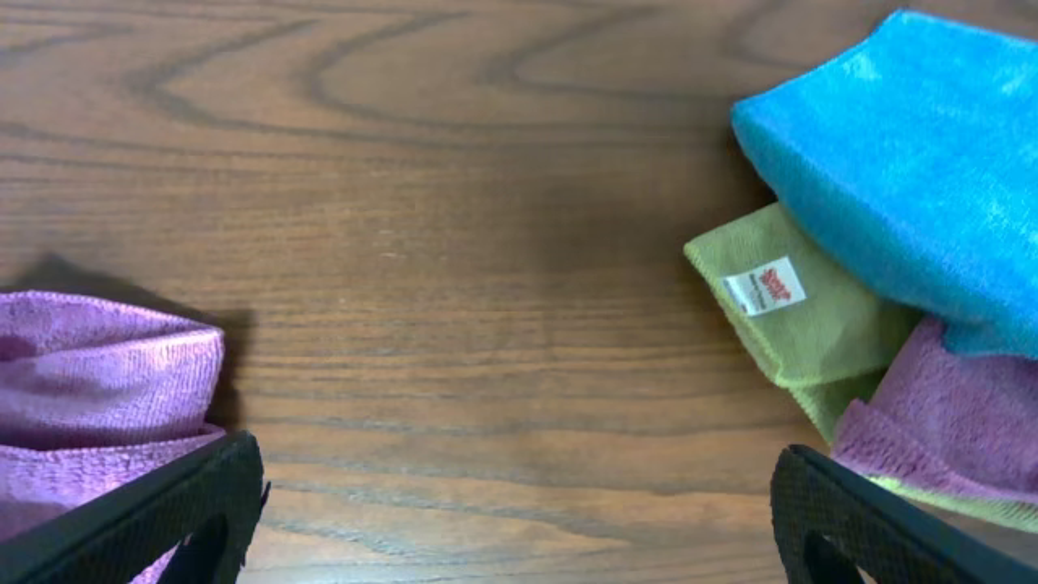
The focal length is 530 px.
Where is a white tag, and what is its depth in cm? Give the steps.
Pixel: (766, 289)
Opposite edges: (757, 268), (771, 311)
Size in pixels = sqrt((771 - 757)**2 + (311 - 268)**2) = 45 px
Physical size ~ 2.1 cm
Distance from the camera = focal length * physical size / size in pixels = 530 * 2.1 / 45 = 24.7 cm
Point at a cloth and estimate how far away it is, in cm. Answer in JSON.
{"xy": [827, 341], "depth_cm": 23.7}
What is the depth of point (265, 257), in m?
0.266
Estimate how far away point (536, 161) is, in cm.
27.9
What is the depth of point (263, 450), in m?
0.242
